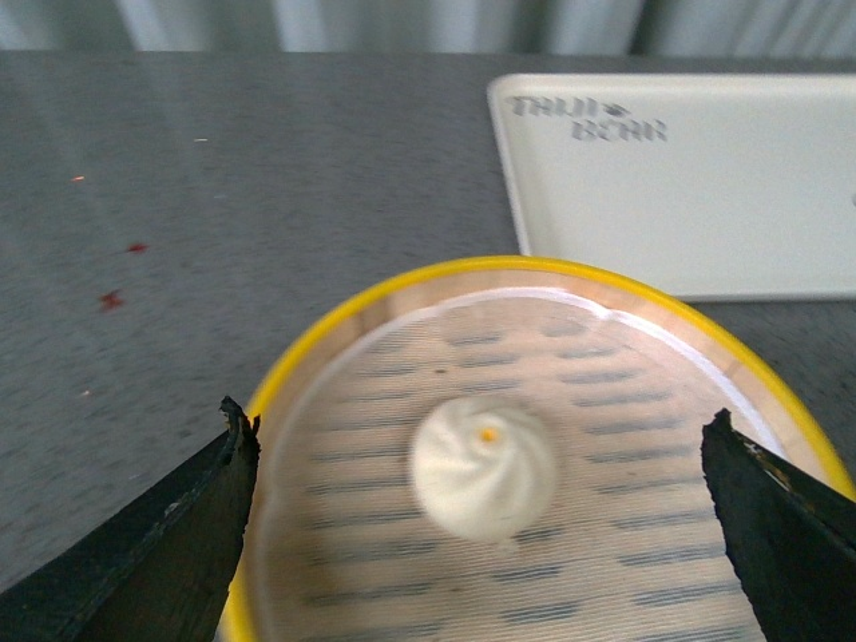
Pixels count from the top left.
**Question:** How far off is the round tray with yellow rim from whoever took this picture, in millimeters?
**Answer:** Around 258 millimeters.

